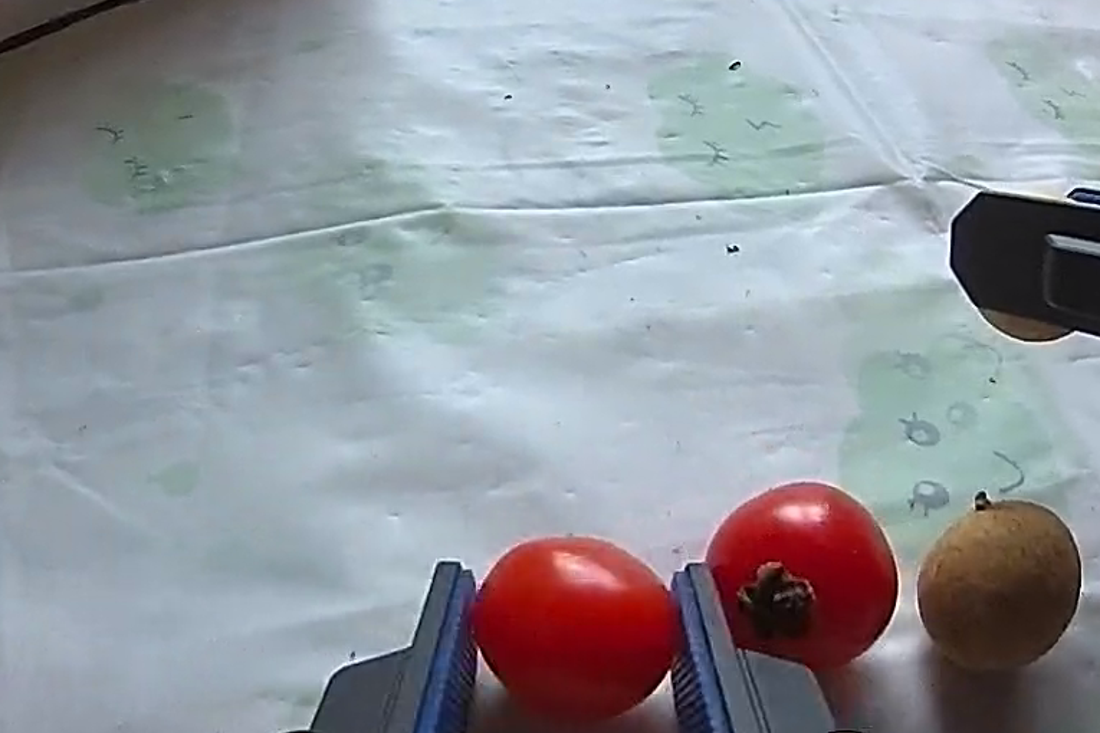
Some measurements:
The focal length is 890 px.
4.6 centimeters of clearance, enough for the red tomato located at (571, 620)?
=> Yep
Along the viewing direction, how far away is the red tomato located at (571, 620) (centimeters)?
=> About 10.9 centimeters
